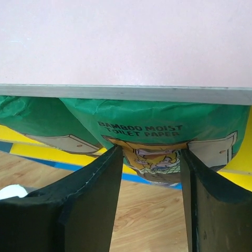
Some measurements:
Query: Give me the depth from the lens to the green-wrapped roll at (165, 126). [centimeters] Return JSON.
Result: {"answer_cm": 9.9}
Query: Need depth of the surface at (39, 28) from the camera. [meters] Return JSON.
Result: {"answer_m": 0.129}
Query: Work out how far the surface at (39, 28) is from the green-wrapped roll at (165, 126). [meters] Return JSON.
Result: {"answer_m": 0.088}
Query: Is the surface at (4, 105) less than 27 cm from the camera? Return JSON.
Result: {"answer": true}
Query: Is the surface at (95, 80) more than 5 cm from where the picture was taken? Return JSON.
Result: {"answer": true}
